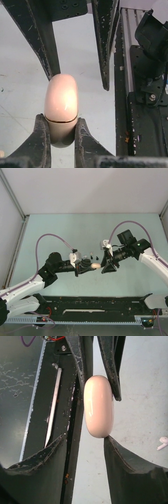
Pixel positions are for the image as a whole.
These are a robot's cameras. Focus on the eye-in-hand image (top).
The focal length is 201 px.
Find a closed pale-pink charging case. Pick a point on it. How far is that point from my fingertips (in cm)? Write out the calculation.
Where the fingertips would meet: at (65, 121), depth ~ 14.9 cm
Closed pale-pink charging case: at (61, 97), depth ~ 12.6 cm
Ahead = object depth - fingertip depth = 12.6 - 14.9 = -2.3 cm
Right of the fingertips ~ -0.2 cm
Down from the fingertips ~ -1.8 cm
Straight-line distance = sqrt(ahead**2 + right**2 + down**2) = sqrt((-2.3)**2 + (-0.2)**2 + (-1.8)**2) = 2.9 cm
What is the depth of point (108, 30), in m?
0.144
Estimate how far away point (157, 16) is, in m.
0.367
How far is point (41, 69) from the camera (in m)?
0.493
